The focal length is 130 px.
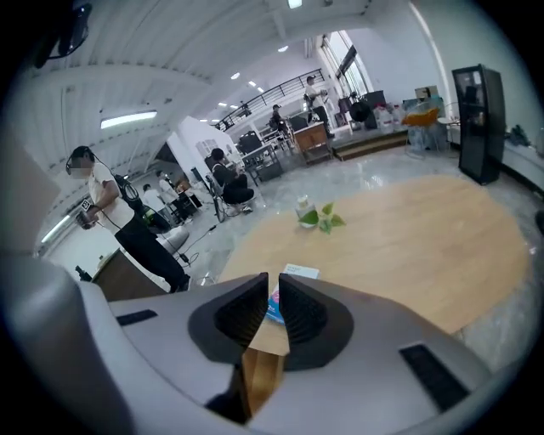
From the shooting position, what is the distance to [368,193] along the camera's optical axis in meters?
0.42

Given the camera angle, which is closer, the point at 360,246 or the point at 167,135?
the point at 360,246

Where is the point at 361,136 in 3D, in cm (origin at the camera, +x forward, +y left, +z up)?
(230.7, -192.9, 170.0)

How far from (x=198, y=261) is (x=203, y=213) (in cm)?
229.1

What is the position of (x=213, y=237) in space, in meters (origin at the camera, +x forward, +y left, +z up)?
(1.853, 0.954, -0.392)

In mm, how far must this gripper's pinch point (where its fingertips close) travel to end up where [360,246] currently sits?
288

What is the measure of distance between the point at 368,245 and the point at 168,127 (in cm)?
487.5

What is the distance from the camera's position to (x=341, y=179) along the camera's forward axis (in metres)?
1.62

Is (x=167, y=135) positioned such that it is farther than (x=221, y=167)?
Yes

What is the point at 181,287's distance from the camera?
1.08 m

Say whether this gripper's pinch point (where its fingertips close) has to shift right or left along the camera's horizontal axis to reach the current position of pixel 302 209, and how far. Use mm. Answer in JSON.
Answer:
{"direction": "right", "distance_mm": 95}

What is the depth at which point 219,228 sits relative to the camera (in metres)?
2.01

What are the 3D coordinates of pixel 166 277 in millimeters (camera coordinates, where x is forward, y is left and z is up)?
(1007, 1134, -678)

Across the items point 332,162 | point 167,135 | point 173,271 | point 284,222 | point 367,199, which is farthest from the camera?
point 167,135

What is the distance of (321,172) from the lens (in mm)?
2122

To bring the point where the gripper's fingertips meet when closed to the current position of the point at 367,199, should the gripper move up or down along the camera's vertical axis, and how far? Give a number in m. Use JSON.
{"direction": "up", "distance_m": 0.099}

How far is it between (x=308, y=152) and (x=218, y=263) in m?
2.71

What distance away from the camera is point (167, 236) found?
6.634 feet

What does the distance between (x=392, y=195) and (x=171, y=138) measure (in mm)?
5229

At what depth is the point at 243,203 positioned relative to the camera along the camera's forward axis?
2.22 meters

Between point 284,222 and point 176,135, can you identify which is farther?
point 176,135

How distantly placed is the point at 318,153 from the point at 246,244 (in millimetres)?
2742

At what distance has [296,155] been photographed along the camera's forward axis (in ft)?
9.50

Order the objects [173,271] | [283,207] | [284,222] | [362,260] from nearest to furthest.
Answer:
[362,260], [284,222], [173,271], [283,207]

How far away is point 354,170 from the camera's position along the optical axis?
167.6cm

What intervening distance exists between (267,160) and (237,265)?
322.6 cm

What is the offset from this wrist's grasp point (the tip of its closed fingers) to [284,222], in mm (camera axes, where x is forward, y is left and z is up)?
(417, -43, 12)
